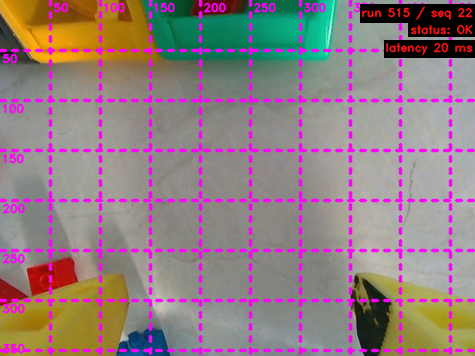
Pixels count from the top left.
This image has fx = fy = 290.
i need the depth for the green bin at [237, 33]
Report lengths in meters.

0.190

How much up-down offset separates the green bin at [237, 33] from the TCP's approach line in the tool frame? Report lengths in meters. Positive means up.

+0.074

